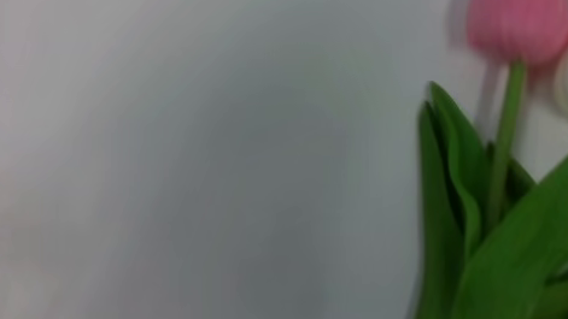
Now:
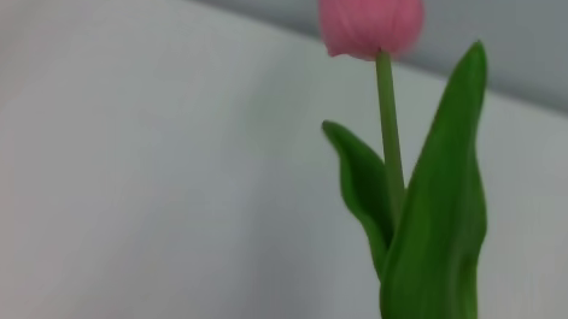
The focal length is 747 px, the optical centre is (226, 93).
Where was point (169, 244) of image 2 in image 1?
out of view
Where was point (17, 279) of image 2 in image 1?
[64, 16]
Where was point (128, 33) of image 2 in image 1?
out of view
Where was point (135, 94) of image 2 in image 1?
out of view
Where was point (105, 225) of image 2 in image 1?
out of view
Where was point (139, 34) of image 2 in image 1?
out of view
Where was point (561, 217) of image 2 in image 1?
out of view
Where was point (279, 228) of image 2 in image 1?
out of view
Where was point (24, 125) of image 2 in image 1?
out of view
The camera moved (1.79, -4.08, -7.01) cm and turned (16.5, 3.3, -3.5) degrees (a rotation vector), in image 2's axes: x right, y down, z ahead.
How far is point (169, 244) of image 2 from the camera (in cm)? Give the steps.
Match in image 1: out of view, so can't triangulate
Depth ~ 39.0 cm
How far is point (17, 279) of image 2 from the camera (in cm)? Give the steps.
Match in image 1: (64, 16)
Lens distortion: small
Without the rotation = (64, 16) rotated by (-16.5, -3.3, 3.5) degrees = (15, 222)
Parallax in y = 222 - 279 = -57 px
Pixels from centre = 222 - 93 = 129 px
Depth = (focal length * move down - pixels from centre * move ahead) / parallax = (747 * (-4.08) - 129 * (-7.01)) / (-57) = (-3047.76 - (-904.29)) / (-57) = -2143.47 / (-57) = 37.6 cm
